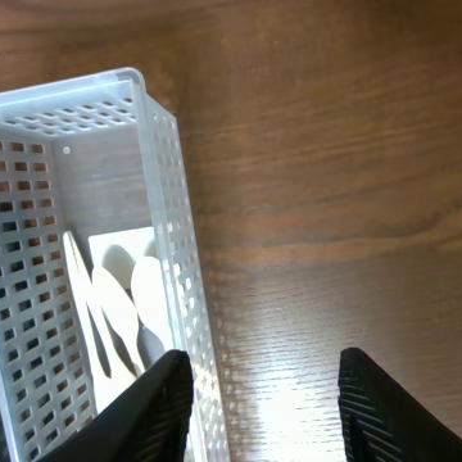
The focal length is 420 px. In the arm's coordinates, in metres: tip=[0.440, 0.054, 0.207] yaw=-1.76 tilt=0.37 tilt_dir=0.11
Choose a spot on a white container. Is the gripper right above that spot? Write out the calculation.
White container: at (63, 146)
Spot straight below the gripper: (292, 254)
Error right in the picture ~ -0.176 m
Error up in the picture ~ 0.080 m
Picture right, in the arm's axes = (cos(yaw), sin(yaw)) = (cos(-1.76), sin(-1.76)) = (-0.188, -0.982)
Picture up, in the arm's axes = (-sin(yaw), cos(yaw)) = (0.982, -0.188)
Move = error right * picture right + error up * picture up = -0.176 * (-0.188, -0.982) + 0.080 * (0.982, -0.188) = (0.112, 0.158) m
New position = tip + move = (0.440, 0.054) + (0.112, 0.158) = (0.552, 0.212) m
Distance to move = sqrt(0.112**2 + 0.158**2) = 0.194 m
Lined up (within 0.02 m)? 0.194 >= 0.02, so no
